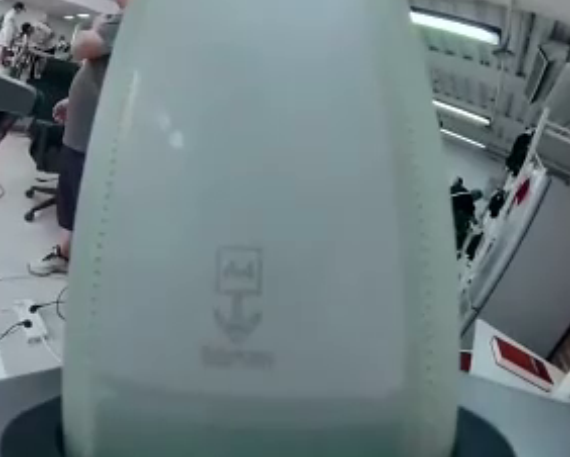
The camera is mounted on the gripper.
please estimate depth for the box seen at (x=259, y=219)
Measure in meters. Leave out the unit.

0.070

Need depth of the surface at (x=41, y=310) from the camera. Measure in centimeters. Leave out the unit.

118.6

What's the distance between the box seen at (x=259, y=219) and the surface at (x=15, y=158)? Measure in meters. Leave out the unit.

3.486

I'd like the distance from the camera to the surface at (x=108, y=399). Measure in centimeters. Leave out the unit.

6.0

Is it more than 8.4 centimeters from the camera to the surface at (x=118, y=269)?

No

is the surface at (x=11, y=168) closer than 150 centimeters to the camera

No

